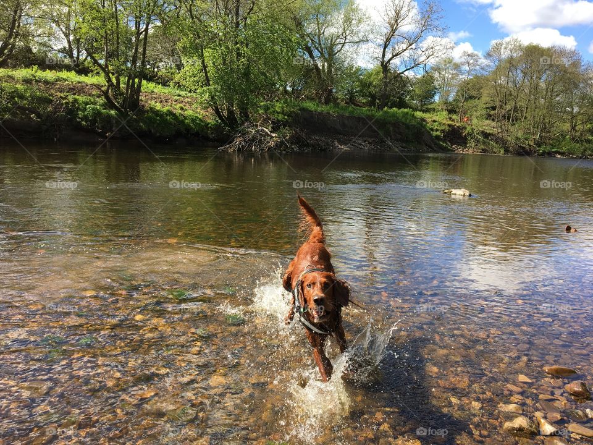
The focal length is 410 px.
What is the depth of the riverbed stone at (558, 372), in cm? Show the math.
Opposite edges: (543, 369), (576, 373)
Physical size ≈ 32.5 cm
Apparent size = √((576 - 543)² + (373 - 369)²) = 33 px
Distance = focal length × physical size / apparent size = 410 × 32.5 / 33 = 403.8 cm
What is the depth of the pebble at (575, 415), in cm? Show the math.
Opposite edges: (565, 413), (587, 417)
Physical size ≈ 18.8 cm
Apparent size = √((587 - 565)² + (417 - 413)²) = 22 px
Distance = focal length × physical size / apparent size = 410 × 18.8 / 22 = 350.4 cm
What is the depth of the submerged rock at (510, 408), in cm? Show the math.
Opposite edges: (498, 406), (523, 409)
Physical size ≈ 21.3 cm
Apparent size = √((523 - 498)² + (409 - 406)²) = 25 px
Distance = focal length × physical size / apparent size = 410 × 21.3 / 25 = 349.3 cm
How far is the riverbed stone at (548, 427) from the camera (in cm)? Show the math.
Opposite edges: (538, 429), (557, 429)
Physical size ≈ 14.7 cm
Apparent size = 557 - 538 = 19 px
Distance = focal length × physical size / apparent size = 410 × 14.7 / 19 = 317.2 cm
